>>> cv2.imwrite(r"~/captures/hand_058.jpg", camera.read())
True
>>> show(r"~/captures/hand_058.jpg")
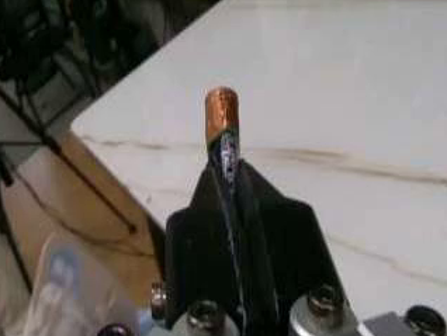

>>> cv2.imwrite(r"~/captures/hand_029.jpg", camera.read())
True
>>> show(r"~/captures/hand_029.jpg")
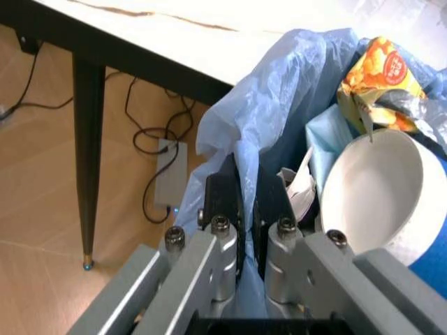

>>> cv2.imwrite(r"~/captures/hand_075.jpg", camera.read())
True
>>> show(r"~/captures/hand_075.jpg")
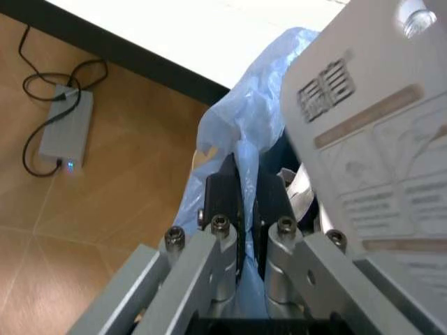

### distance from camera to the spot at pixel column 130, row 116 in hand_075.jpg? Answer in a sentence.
I'd estimate 1043 mm.

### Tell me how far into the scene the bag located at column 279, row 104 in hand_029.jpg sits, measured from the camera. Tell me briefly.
Close to 127 mm.

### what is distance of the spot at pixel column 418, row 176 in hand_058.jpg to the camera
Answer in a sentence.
I'd estimate 488 mm.

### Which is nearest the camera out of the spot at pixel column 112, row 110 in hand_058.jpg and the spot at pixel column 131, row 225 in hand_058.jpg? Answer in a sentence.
The spot at pixel column 112, row 110 in hand_058.jpg sits closer.

